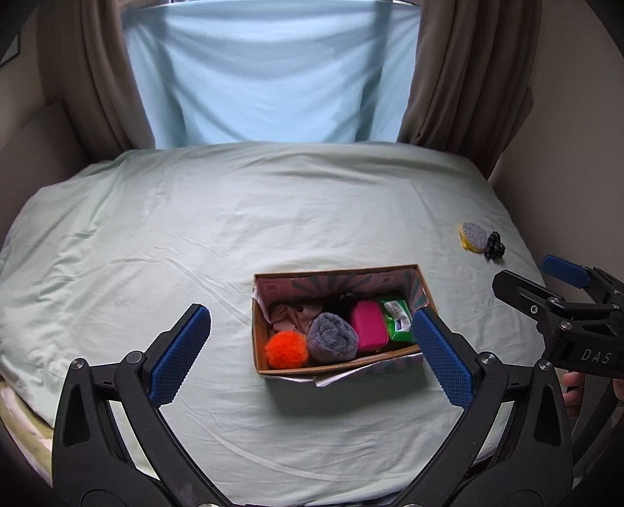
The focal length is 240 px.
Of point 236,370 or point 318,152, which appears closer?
point 236,370

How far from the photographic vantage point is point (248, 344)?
0.455 meters

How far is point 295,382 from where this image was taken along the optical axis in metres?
0.414

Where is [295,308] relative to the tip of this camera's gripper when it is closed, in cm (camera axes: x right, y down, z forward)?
(-3.5, 9.8, 35.7)

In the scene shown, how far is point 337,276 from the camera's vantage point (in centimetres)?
46.0

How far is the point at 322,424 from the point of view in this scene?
36.1 cm

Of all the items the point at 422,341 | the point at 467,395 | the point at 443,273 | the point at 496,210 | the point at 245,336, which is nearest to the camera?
the point at 467,395

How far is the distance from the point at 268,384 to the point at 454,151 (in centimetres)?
116.9

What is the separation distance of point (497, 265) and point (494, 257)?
0.032 m

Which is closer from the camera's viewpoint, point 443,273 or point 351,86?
point 443,273

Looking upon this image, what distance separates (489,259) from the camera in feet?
2.030

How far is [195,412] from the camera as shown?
34.6cm

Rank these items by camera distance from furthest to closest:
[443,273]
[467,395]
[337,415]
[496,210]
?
1. [496,210]
2. [443,273]
3. [337,415]
4. [467,395]

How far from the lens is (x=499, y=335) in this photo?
46.9 cm

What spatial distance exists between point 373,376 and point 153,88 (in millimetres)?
1304

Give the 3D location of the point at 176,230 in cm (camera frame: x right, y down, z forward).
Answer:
(-41.0, -4.4, 64.6)

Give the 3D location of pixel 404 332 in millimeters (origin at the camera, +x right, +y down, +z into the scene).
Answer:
(185, 176, 433)

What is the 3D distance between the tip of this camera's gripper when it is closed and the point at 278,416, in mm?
376

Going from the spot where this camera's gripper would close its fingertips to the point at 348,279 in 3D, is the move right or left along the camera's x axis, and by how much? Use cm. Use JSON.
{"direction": "right", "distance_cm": 7.1}

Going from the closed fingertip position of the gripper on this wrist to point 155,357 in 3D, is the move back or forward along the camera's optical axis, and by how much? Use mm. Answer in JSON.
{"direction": "back", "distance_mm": 60}

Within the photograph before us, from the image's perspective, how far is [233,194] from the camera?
739 mm

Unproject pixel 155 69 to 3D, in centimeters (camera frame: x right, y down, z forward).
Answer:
(-66.2, -74.1, 64.5)

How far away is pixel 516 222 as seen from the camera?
2.635 feet

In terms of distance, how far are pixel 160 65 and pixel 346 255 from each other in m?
1.064

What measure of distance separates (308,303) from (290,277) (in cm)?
8.4

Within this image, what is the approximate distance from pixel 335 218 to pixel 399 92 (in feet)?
2.205

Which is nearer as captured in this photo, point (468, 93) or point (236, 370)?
point (236, 370)
